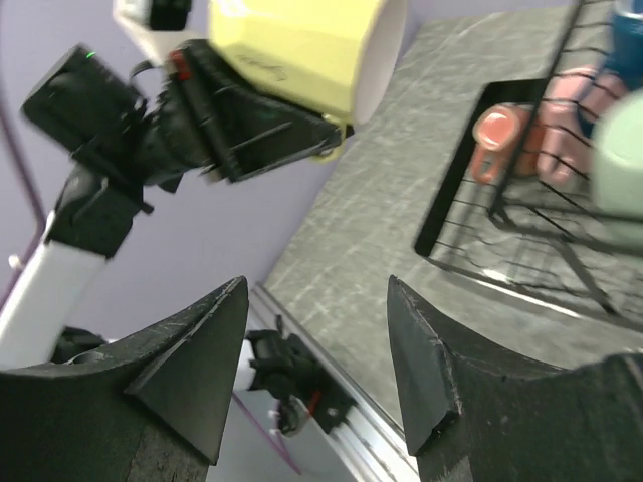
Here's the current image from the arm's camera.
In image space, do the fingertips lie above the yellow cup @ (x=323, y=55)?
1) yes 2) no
2
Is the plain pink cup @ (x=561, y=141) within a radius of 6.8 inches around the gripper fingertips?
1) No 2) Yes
1
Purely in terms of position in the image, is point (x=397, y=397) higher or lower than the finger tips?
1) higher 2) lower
2
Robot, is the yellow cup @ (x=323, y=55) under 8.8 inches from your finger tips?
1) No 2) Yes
2
